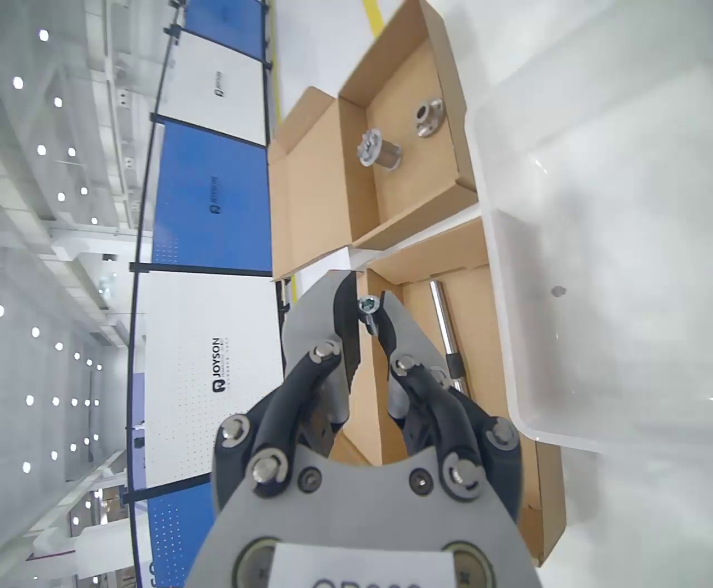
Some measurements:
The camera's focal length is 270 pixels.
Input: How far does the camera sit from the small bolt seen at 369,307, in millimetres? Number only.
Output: 127
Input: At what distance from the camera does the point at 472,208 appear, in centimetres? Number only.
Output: 34.4
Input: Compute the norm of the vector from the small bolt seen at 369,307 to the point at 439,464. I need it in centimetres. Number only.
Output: 7.4
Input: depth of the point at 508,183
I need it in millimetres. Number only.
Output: 274
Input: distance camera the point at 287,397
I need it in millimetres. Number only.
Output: 78
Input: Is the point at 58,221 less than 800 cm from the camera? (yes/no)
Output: Yes
